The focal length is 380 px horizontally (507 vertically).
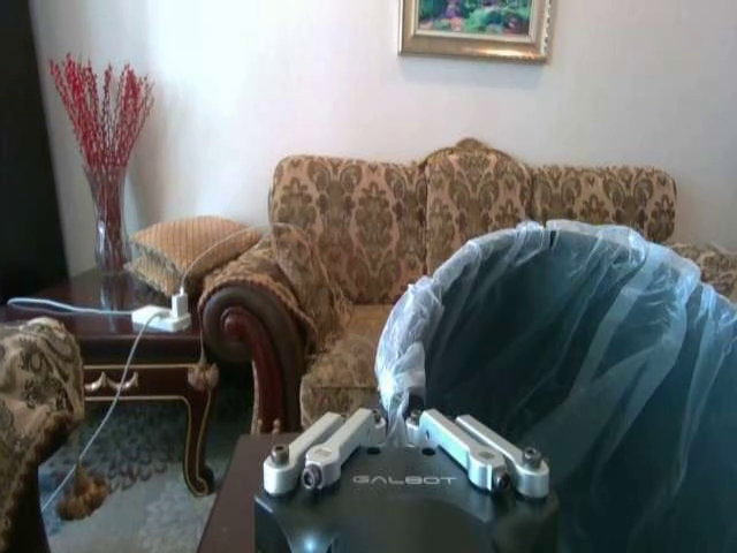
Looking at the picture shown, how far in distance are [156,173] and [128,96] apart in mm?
301

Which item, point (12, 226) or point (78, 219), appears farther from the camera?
point (78, 219)

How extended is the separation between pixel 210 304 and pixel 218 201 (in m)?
0.979

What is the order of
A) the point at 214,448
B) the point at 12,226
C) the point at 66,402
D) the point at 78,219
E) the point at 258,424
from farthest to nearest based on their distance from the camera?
the point at 78,219
the point at 12,226
the point at 214,448
the point at 258,424
the point at 66,402

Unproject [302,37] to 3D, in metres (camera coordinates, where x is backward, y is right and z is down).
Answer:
(-1.953, -0.376, -0.946)

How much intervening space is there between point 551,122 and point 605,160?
0.374 meters

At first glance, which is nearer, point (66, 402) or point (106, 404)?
point (66, 402)

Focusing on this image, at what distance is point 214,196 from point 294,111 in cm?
55.7

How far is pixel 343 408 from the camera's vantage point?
1216 millimetres

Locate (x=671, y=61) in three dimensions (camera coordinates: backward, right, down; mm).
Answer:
(-2115, 1696, -922)

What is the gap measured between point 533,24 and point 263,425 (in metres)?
2.039

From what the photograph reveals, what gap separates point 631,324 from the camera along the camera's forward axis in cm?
26.3

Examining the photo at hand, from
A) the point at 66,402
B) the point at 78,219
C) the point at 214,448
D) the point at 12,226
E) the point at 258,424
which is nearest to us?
the point at 66,402

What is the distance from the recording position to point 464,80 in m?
2.064

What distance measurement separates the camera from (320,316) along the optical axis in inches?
53.63

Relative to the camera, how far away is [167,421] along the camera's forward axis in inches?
67.01

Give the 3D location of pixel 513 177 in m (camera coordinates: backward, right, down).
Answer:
(-1.873, 0.699, -0.377)

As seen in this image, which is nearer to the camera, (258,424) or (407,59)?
(258,424)

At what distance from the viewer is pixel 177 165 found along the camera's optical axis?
1.999 meters

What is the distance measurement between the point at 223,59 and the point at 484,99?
55.53 inches

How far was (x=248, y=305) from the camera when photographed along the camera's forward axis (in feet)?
3.955

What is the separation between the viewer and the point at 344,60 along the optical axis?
1.989 m

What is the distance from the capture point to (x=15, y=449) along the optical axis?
0.682 m
